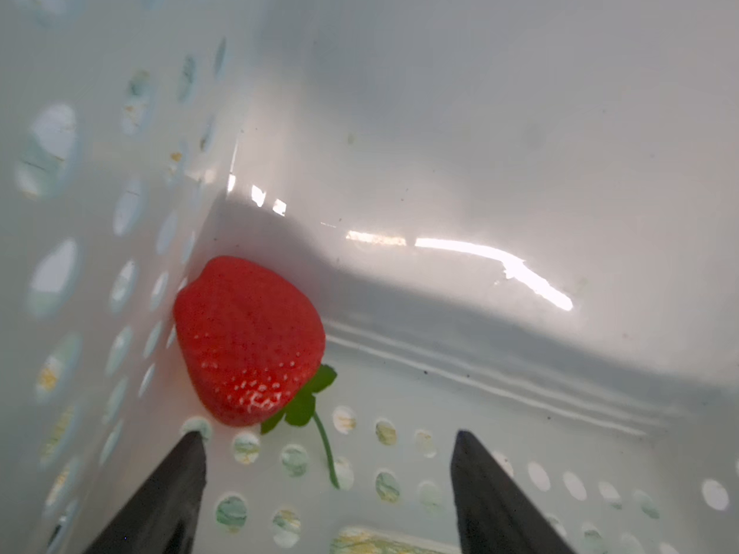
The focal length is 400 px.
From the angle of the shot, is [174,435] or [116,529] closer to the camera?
[116,529]

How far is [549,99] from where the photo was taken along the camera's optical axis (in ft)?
0.34

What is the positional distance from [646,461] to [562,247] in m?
0.10

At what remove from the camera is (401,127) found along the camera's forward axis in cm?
10.4

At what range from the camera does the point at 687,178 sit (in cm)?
11.9

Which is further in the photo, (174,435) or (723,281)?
(723,281)

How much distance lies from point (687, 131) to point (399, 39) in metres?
0.08

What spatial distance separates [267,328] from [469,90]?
0.08 meters

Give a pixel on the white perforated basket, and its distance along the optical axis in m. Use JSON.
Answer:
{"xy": [531, 81], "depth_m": 0.100}

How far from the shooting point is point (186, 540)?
3.51 inches

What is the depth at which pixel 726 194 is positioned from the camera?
4.81 inches

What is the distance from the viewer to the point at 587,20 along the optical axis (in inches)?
3.67

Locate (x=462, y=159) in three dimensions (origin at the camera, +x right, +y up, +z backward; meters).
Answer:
(0.025, 0.031, -0.110)

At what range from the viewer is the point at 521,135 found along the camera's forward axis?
10.8 centimetres

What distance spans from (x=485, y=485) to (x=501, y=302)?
0.07 m

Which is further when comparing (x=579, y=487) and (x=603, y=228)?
(x=579, y=487)

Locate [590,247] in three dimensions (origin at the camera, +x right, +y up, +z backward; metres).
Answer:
(0.065, 0.009, -0.129)

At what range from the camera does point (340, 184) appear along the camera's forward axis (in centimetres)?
11.1
